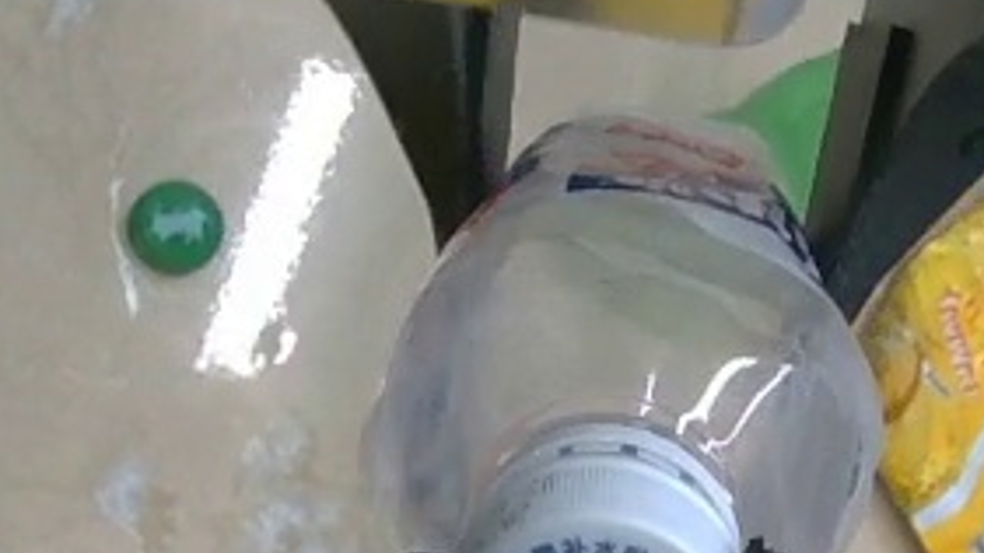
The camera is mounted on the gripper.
With x increasing rightward in the image, would sorting the list [the green cap at column 173, row 222, the white cap at column 600, row 551] by ascending x leave it unchanged?
Yes.
If a banner gradually covered the image from the bottom up, which of the green cap at column 173, row 222 or the white cap at column 600, row 551 would be hidden first?
The white cap.
If the photo is trimmed a little at a time from the bottom, which of the white cap at column 600, row 551 or the green cap at column 173, row 222 gets cut off first?
The white cap.
When the green cap at column 173, row 222 is dragged toward the photo's centre, which side of it leads, right or left?
Right.
